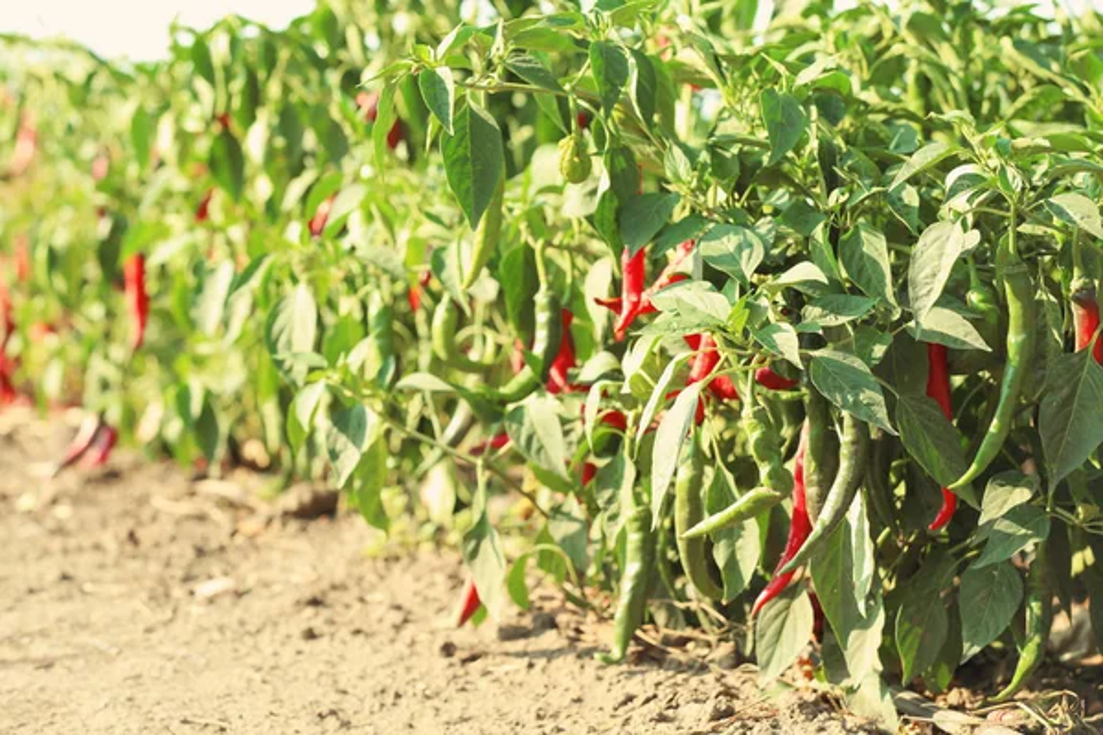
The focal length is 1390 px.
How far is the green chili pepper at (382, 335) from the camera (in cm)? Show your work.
Edges: (378, 295), (384, 389)
True size ≈ 18.9 cm
Apparent size = √((384 - 378)² + (389 - 295)²) = 94 px
Depth = focal length × true size / apparent size = 1390 × 18.9 / 94 = 279.5 cm
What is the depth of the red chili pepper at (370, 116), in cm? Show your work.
Edges: (358, 92), (401, 142)
True size ≈ 15.4 cm
Apparent size = √((401 - 358)² + (142 - 92)²) = 66 px
Depth = focal length × true size / apparent size = 1390 × 15.4 / 66 = 324.3 cm
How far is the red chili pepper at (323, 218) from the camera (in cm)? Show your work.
Edges: (333, 195), (315, 237)
True size ≈ 10.9 cm
Apparent size = √((333 - 315)² + (237 - 195)²) = 46 px
Depth = focal length × true size / apparent size = 1390 × 10.9 / 46 = 329.4 cm
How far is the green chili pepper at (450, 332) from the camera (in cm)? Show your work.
Edges: (445, 294), (478, 373)
True size ≈ 16.7 cm
Apparent size = √((478 - 445)² + (373 - 294)²) = 86 px
Depth = focal length × true size / apparent size = 1390 × 16.7 / 86 = 269.9 cm
